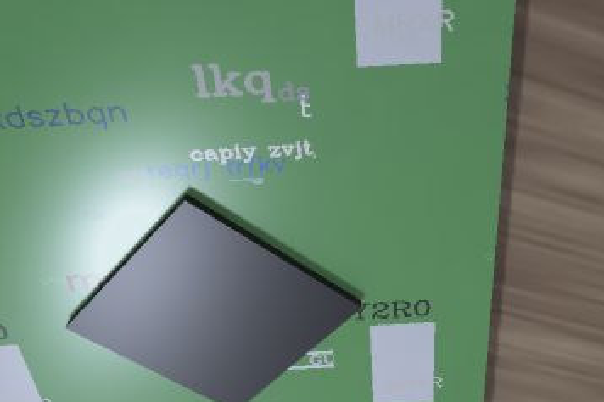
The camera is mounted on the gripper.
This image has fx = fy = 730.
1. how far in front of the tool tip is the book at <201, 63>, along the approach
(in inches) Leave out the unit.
3.2
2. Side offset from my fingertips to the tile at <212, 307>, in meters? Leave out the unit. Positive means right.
-0.037
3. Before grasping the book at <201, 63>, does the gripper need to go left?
yes
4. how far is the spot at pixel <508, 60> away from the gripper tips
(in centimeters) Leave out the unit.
9.1
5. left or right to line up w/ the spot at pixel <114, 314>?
left
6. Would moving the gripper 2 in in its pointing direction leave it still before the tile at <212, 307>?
yes
